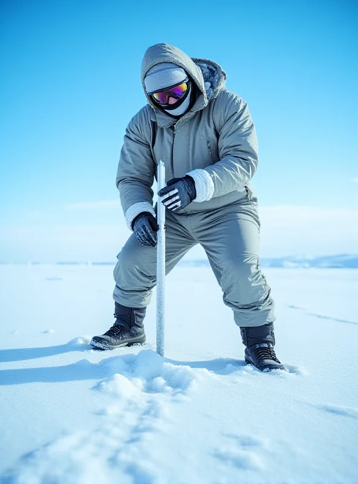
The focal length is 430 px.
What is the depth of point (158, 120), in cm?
230.3
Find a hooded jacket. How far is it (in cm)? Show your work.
Location: (188, 141)
Opposite edges: (130, 228), (219, 67)
Size in pixels = sqrt((219 - 130)^2 + (228 - 67)^2) = 184 px
Physical size ≈ 96.4 cm
Distance from the camera = focal length * physical size / size in pixels = 430 * 96.4 / 184 = 225.3 cm
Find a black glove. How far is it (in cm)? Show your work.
Location: (178, 193)
Opposite edges: (162, 203), (195, 182)
Size in pixels = sqrt((195 - 162)^2 + (203 - 182)^2) = 39 px
Physical size ≈ 17.5 cm
Distance from the camera = focal length * physical size / size in pixels = 430 * 17.5 / 39 = 192.9 cm
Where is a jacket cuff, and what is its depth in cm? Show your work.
Location: (202, 184)
Opposite edges: (198, 169), (207, 199)
Size in pixels = sqrt((207 - 198)^2 + (199 - 169)^2) = 31 px
Physical size ≈ 14.9 cm
Distance from the camera = focal length * physical size / size in pixels = 430 * 14.9 / 31 = 206.7 cm
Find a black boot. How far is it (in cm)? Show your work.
Location: (123, 329)
Opposite edges: (97, 349), (146, 309)
Size in pixels = sqrt((146 - 97)^2 + (349 - 309)^2) = 63 px
Physical size ≈ 33.1 cm
Distance from the camera = focal length * physical size / size in pixels = 430 * 33.1 / 63 = 225.9 cm
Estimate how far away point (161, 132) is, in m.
2.352
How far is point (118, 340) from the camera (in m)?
2.187
